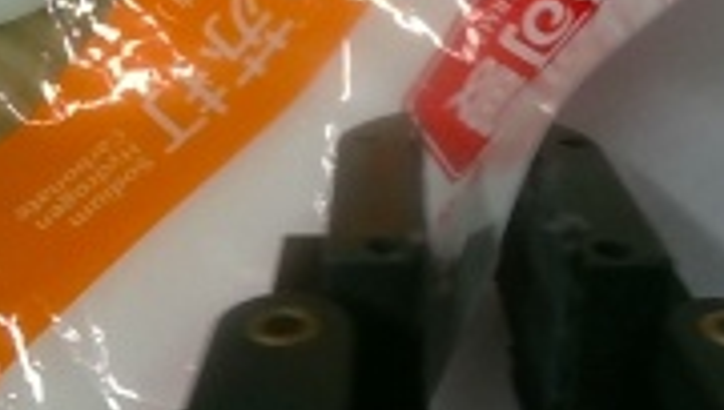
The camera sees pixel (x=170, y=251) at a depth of 5.2 in.
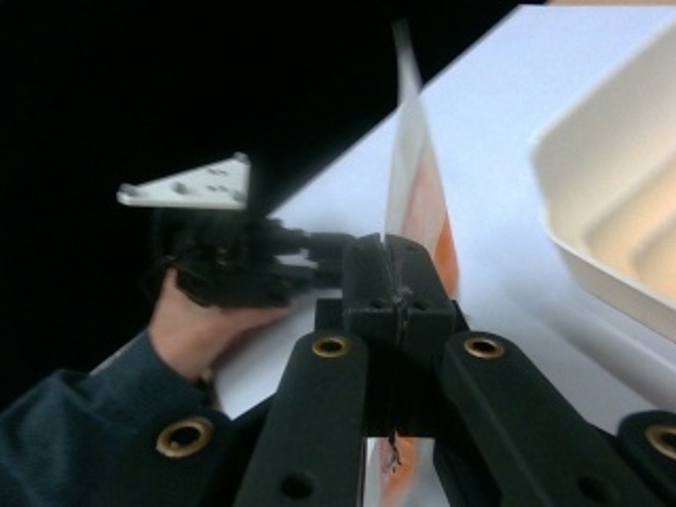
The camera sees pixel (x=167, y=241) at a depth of 12.4 in.
